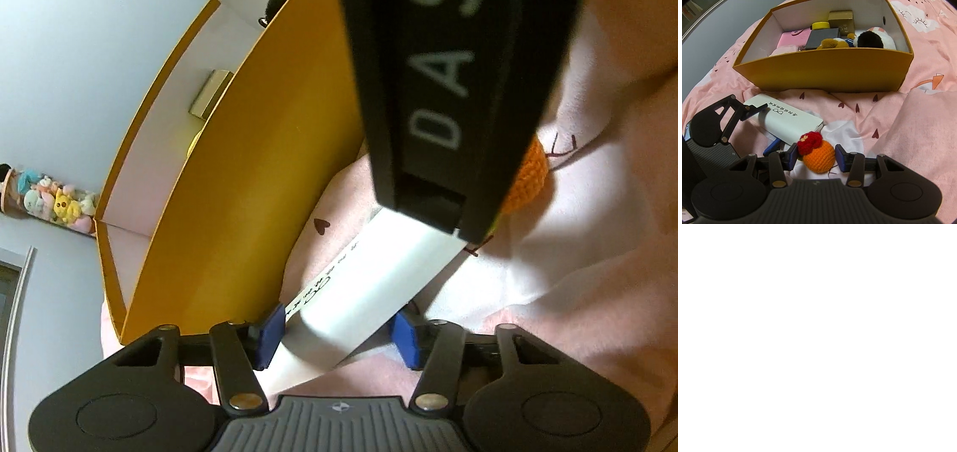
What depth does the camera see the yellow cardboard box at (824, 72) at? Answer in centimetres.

18.3 centimeters

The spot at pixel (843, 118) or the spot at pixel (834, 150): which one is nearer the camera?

The spot at pixel (834, 150)

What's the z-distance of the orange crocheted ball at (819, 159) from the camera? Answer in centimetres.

12.5 centimeters

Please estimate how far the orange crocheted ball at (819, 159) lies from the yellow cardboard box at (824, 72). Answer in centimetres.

12.3 centimeters

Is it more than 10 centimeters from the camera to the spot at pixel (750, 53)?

Yes

